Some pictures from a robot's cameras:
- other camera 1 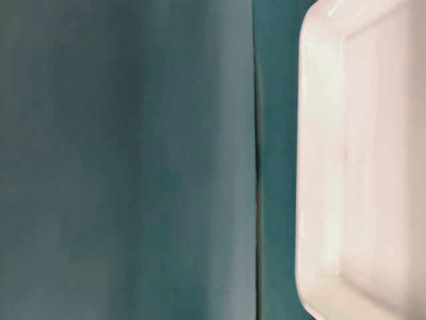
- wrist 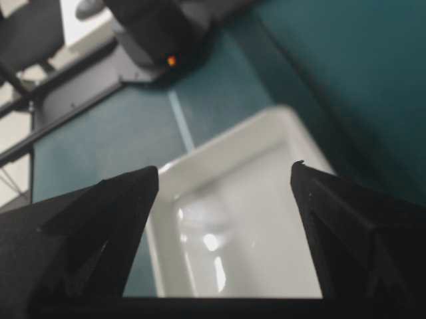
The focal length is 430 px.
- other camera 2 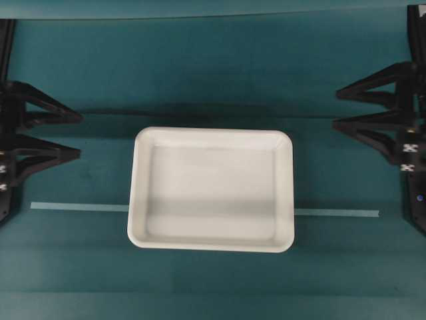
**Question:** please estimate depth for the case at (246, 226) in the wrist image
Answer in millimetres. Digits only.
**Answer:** 496

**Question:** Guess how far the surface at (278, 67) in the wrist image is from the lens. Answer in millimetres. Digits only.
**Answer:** 623

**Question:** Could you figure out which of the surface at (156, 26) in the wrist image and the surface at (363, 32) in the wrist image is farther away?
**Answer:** surface at (156, 26) in the wrist image

